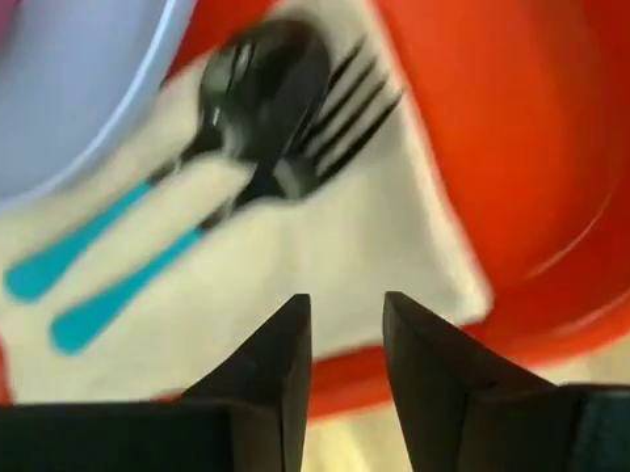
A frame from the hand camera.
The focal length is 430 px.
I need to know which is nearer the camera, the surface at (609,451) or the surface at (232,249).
surface at (609,451)
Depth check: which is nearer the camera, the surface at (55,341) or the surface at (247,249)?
surface at (247,249)
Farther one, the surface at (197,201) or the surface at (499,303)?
surface at (197,201)
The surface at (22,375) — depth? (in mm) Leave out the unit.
210
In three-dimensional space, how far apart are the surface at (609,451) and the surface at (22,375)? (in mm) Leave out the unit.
251
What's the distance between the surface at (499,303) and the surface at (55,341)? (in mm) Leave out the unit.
201
